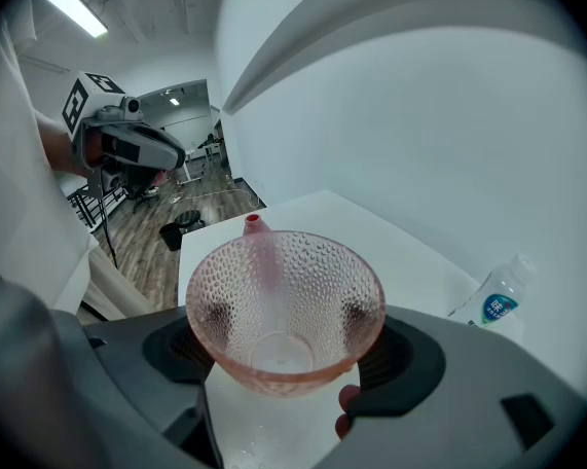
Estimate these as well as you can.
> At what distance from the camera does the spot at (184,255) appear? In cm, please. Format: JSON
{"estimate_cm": 39.7}
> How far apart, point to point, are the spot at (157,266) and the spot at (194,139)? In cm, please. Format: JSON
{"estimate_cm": 456.4}
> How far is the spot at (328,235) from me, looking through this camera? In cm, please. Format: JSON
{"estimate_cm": 43.4}
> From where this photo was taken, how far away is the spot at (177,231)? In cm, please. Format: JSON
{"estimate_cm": 156.4}
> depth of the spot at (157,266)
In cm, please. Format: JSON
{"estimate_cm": 138.0}
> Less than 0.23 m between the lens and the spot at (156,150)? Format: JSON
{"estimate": true}
